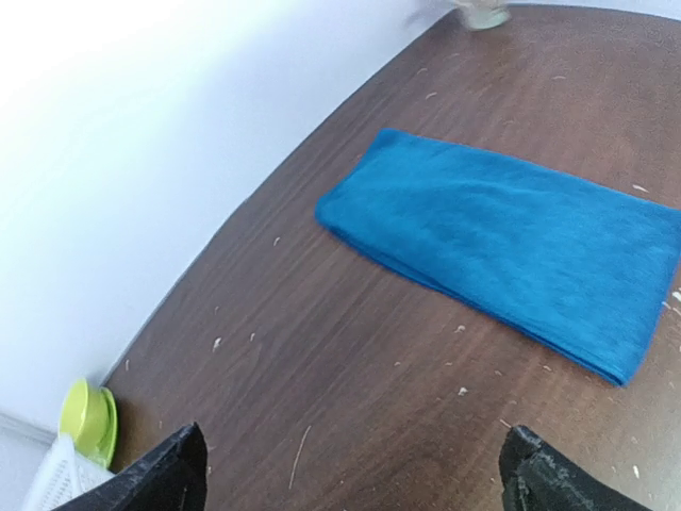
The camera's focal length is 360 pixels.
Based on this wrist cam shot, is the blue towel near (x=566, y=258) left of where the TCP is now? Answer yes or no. No
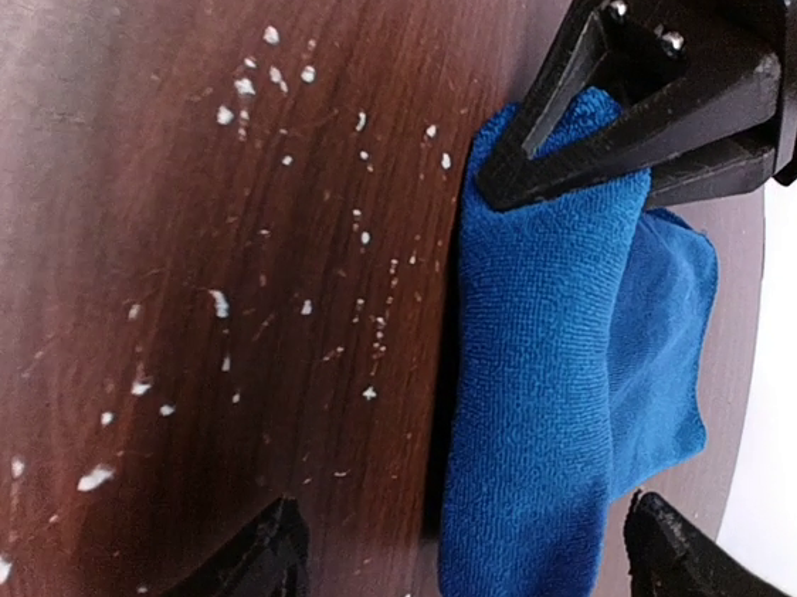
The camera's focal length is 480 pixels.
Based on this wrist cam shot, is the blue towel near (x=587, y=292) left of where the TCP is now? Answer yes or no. No
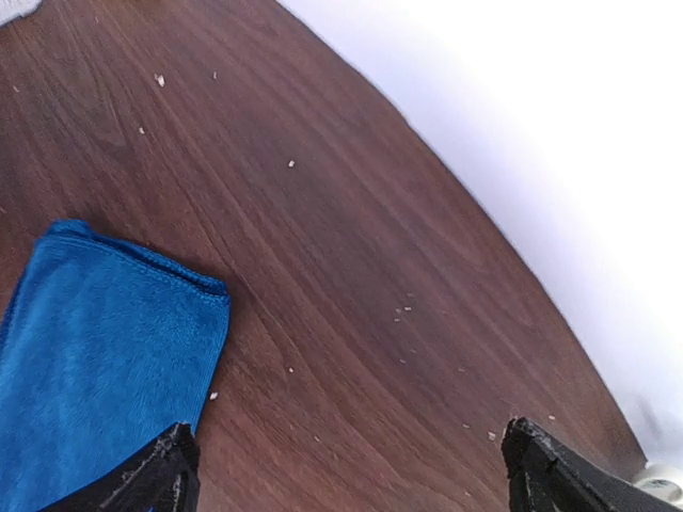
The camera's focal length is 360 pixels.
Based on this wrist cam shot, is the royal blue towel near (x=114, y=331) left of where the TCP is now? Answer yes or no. Yes
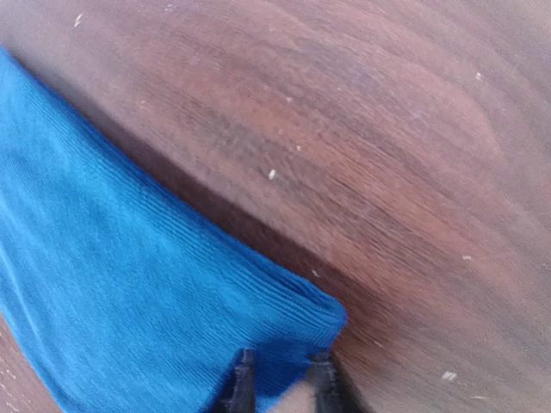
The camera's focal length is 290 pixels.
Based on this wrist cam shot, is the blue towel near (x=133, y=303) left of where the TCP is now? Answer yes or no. Yes
